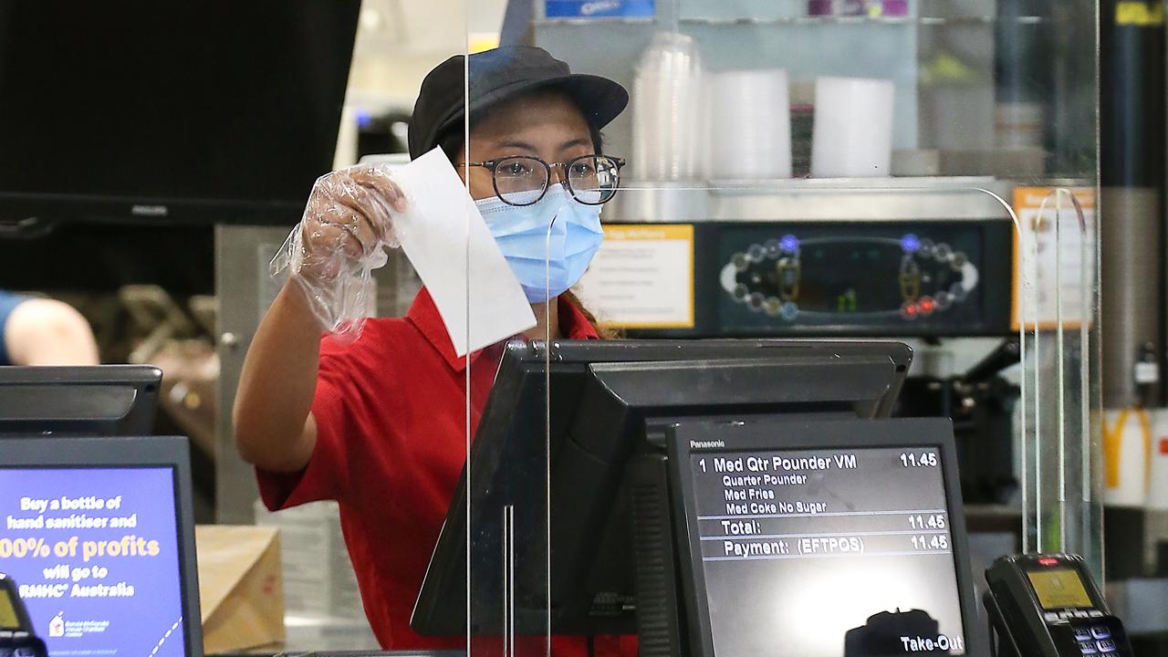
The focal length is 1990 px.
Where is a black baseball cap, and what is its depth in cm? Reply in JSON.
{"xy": [500, 88], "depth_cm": 173.3}
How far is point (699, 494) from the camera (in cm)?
161.7
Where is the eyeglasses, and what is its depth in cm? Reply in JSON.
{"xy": [538, 177], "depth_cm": 174.8}
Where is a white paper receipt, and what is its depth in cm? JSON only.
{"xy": [457, 256], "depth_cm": 168.8}
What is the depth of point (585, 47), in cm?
178.3
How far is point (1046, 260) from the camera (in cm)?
192.8
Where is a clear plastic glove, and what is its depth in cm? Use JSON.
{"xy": [341, 245], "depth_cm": 182.1}
